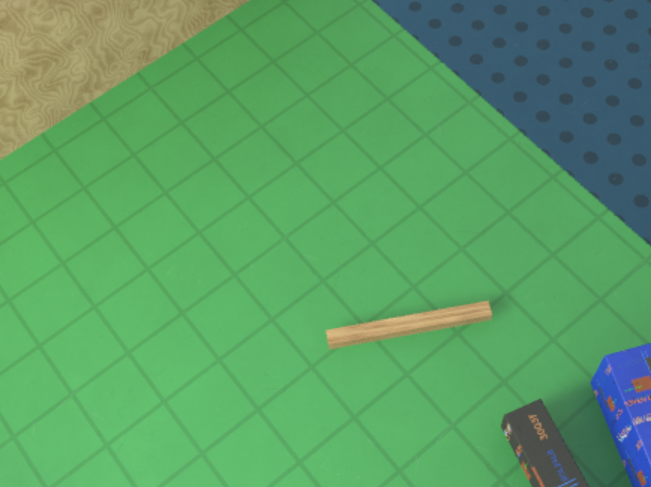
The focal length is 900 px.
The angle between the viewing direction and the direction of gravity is 28°.
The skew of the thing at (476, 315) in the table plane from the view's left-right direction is 9°.
